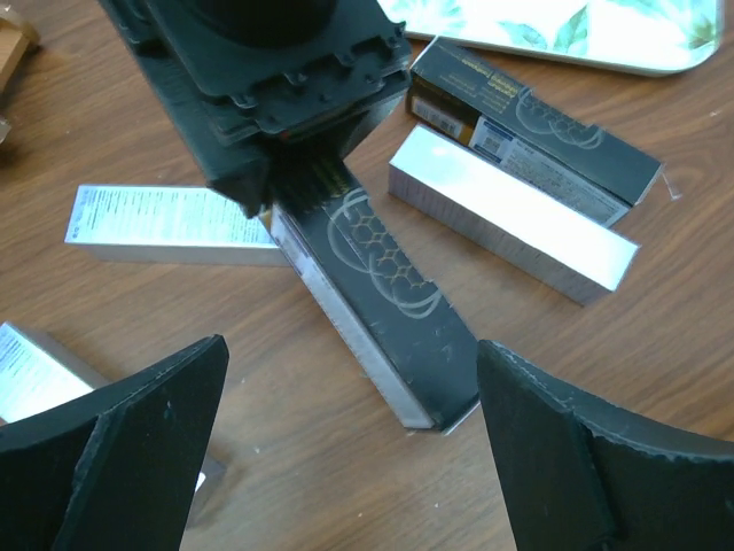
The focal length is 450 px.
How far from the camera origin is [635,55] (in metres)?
0.376

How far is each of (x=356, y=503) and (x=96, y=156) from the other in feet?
1.099

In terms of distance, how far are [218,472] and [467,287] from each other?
0.207m

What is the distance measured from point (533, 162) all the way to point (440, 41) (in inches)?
4.49

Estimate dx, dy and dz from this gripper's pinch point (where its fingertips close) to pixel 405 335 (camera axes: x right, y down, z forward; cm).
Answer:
(2.1, 0.0, 4.3)

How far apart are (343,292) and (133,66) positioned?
0.340 m

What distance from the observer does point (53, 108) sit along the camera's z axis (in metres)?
0.377

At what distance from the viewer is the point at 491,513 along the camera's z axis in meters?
0.282

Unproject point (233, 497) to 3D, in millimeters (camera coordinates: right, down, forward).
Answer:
(-91, 141, 288)

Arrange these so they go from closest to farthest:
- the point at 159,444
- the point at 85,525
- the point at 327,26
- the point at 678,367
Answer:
1. the point at 85,525
2. the point at 159,444
3. the point at 327,26
4. the point at 678,367

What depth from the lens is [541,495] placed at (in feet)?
0.307

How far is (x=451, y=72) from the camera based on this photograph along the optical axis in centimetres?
32.3

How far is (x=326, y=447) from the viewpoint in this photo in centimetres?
29.6

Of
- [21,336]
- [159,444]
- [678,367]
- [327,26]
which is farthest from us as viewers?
[678,367]

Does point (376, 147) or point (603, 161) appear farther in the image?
point (376, 147)

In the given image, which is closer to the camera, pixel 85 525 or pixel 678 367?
pixel 85 525

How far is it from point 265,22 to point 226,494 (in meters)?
0.274

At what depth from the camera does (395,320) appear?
19.3 cm

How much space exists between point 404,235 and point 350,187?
13.5 centimetres

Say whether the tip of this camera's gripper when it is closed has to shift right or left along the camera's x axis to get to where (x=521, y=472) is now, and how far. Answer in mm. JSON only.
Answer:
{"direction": "right", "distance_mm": 43}

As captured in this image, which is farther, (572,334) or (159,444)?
(572,334)

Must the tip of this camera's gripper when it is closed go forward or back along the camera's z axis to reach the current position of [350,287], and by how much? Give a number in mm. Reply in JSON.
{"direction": "forward", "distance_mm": 43}

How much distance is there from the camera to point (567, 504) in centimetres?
8.2

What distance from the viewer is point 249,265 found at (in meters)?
0.333

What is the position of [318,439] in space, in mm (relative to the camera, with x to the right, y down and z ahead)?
(-37, 106, 297)

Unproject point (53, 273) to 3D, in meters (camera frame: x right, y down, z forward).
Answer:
(-0.243, -0.004, 0.334)

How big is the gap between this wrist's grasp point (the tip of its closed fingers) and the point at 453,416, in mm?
62
